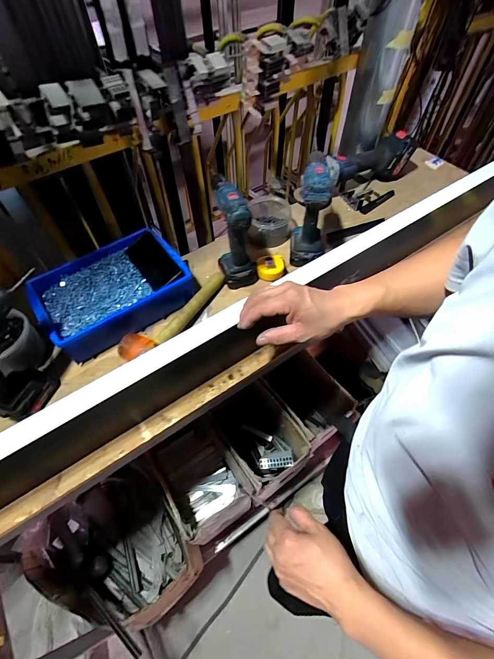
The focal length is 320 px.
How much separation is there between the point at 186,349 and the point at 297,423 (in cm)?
59.3

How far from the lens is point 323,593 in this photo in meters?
0.376

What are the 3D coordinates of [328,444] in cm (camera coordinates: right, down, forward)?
(30.9, 44.0, 123.4)

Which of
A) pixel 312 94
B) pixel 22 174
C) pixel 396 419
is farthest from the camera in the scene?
pixel 312 94

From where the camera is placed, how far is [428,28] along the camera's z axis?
1.003 m

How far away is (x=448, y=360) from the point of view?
0.971ft

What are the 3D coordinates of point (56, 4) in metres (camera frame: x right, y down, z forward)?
(-0.391, -0.665, 0.663)

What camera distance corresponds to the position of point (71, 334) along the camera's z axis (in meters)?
0.613

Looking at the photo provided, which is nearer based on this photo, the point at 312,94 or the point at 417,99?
the point at 417,99

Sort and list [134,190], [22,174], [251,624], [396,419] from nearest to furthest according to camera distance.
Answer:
[396,419]
[22,174]
[251,624]
[134,190]

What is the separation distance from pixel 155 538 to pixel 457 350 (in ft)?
3.362

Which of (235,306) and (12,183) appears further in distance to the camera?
(12,183)

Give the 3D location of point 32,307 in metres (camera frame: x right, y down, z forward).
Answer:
(-0.442, -0.046, 0.666)

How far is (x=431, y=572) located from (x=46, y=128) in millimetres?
895

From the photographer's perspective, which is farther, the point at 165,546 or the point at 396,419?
the point at 165,546

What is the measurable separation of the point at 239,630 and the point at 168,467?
2.057 ft

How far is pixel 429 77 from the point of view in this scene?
113.6 cm

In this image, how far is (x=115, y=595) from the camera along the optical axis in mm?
899

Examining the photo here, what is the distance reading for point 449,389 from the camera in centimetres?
29.4

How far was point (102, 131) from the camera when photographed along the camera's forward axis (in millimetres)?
676

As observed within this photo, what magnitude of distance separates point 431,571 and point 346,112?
1244 millimetres

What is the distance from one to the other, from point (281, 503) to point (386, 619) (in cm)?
92.8

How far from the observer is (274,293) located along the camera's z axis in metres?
0.446
